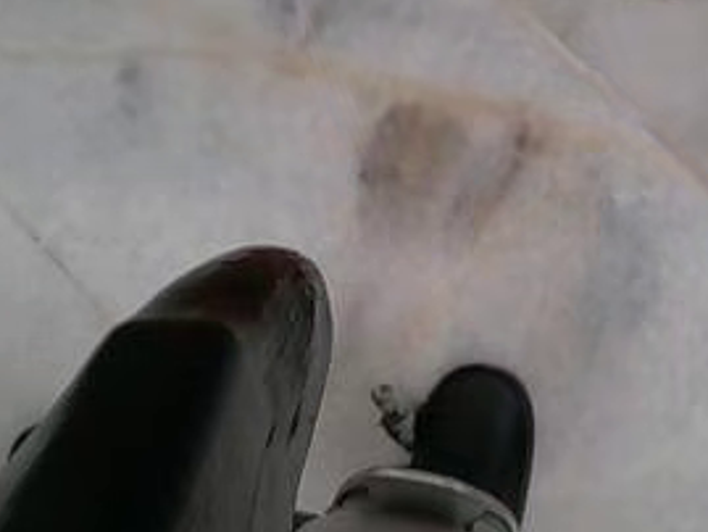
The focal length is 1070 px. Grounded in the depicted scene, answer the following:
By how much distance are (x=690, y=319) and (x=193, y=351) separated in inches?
22.66

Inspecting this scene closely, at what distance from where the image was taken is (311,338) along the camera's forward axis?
0.321 ft

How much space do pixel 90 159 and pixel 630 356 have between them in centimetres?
36.1

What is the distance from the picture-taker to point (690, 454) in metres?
0.607

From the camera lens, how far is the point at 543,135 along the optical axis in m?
0.634

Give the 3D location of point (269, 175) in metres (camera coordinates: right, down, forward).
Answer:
(-0.051, -0.057, 0.673)

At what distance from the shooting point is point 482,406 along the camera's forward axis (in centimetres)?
61.7

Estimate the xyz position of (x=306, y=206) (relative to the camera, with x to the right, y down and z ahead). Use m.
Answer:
(-0.028, -0.037, 0.667)

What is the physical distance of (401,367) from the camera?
0.651 metres

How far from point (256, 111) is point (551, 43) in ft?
0.616

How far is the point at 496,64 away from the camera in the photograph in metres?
0.642

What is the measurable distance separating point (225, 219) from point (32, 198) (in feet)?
0.424

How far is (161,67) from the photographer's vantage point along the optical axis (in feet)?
2.263

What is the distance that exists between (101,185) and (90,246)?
0.039 m

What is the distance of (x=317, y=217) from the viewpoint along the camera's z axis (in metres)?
0.665

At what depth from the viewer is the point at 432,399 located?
0.640 meters

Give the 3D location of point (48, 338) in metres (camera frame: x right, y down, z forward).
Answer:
(-0.193, 0.046, 0.705)
